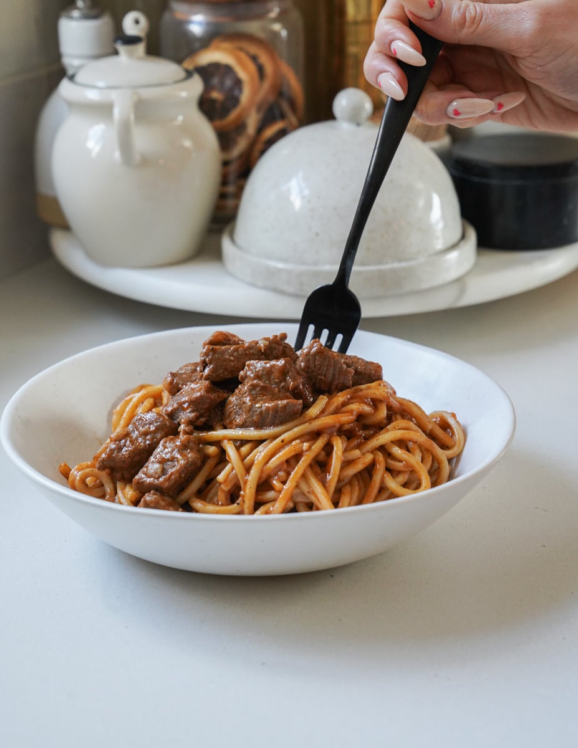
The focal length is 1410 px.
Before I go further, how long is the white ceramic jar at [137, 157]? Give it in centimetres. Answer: Probably 14.6 centimetres.
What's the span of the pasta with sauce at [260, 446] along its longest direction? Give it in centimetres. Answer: 17.3 centimetres end to end.
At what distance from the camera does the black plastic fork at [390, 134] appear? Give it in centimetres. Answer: Approximately 64.0 centimetres.
